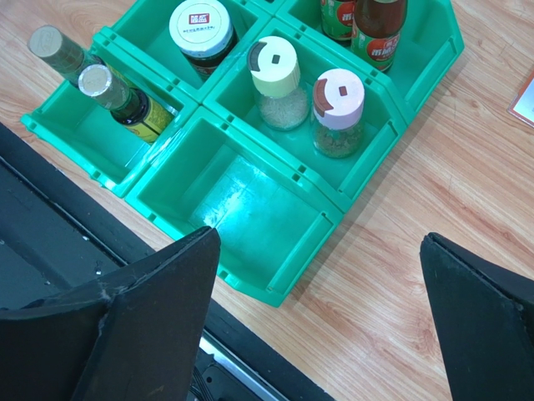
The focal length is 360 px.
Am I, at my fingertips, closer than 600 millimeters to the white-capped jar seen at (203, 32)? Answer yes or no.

yes

